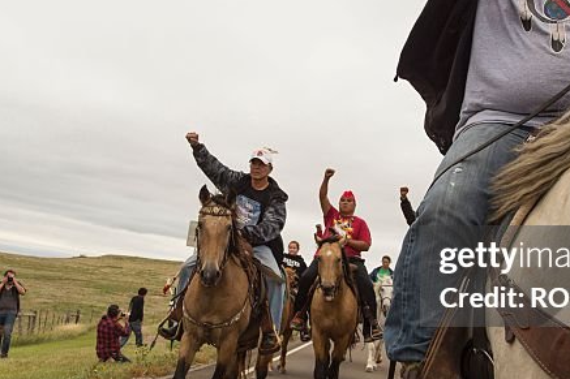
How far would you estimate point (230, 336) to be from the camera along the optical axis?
29.4 ft

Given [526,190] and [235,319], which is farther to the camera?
[235,319]

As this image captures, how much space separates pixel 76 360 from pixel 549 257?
16.9 m

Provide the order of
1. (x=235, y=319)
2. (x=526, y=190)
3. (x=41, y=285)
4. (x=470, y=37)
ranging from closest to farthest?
(x=526, y=190), (x=470, y=37), (x=235, y=319), (x=41, y=285)

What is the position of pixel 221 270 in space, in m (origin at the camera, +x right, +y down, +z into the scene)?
(-0.76, 0.95, 8.79)

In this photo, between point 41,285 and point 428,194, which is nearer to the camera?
point 428,194

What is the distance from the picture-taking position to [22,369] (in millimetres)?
15598

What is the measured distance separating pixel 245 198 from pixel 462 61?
783 centimetres

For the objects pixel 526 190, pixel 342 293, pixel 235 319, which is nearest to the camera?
pixel 526 190

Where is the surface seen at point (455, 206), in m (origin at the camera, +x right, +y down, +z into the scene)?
(0.64, 0.06, 2.68)

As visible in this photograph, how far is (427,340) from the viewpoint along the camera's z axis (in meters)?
2.75

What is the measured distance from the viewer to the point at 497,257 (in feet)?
8.13

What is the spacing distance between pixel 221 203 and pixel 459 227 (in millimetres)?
6562

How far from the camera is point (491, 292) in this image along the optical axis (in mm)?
2439

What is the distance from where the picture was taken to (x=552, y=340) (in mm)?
2057

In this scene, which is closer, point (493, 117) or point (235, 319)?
point (493, 117)

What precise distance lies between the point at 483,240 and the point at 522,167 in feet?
1.04

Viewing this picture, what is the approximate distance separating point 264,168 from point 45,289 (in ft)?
184

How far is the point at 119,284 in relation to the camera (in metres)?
75.2

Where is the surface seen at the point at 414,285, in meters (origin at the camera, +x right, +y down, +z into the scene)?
(0.49, 0.36, 2.78)

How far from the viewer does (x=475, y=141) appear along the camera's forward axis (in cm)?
285

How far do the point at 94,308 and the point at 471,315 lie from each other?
159ft

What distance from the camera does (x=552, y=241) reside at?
2.24 m
